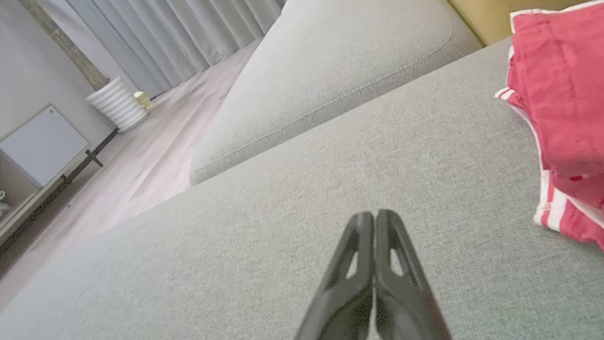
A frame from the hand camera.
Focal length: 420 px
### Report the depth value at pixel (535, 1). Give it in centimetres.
49.4 cm

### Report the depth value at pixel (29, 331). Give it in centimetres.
48.4 cm

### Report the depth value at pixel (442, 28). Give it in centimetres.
64.5 cm

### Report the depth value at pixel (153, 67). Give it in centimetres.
426.2 cm

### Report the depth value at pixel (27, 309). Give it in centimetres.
55.1 cm

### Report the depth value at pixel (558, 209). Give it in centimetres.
19.6 cm

